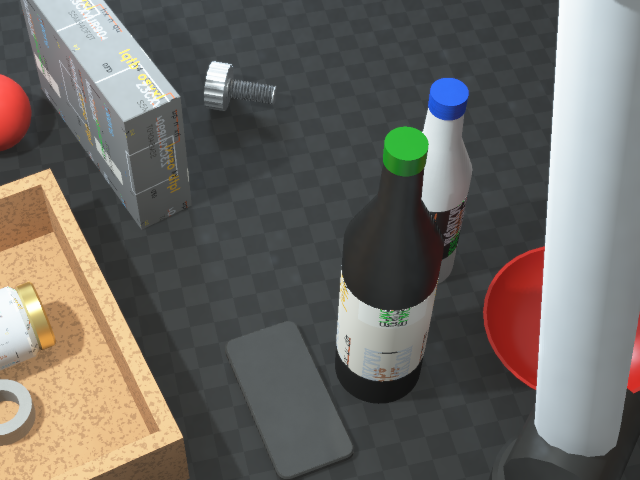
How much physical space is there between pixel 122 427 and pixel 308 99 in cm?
41.1

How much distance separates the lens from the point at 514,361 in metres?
1.03

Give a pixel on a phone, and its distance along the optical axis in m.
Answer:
(289, 401), 1.006 m

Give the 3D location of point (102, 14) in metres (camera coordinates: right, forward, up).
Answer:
(-0.198, 1.067, 0.205)

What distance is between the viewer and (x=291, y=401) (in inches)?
39.60

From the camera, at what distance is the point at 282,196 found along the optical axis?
1146mm

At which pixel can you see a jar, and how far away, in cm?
(22,325), 98.3 cm

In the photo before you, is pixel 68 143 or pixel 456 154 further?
pixel 68 143

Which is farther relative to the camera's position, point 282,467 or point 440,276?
point 440,276

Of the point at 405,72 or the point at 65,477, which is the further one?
the point at 405,72

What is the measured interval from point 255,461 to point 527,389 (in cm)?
24.6

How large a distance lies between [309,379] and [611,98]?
50.7 centimetres

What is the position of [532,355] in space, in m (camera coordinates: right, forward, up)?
(0.189, 1.043, -0.103)

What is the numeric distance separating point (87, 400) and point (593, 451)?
1.411 feet

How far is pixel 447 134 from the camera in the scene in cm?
93.7

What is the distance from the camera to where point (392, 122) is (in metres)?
1.21

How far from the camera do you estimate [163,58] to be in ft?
4.10

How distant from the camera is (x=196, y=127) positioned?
119.5 centimetres

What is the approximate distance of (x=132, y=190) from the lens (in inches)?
42.40
